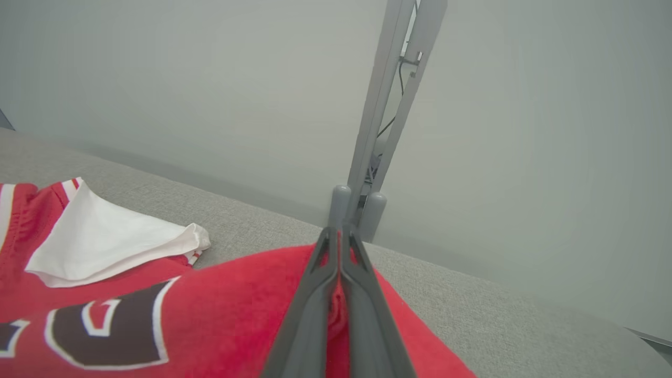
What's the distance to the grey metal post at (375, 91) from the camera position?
15.8 inches
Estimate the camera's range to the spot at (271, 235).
10.3 inches
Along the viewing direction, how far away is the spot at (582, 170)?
15.1 inches
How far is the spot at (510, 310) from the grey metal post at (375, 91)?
13.4 inches
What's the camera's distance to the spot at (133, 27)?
17.0 inches
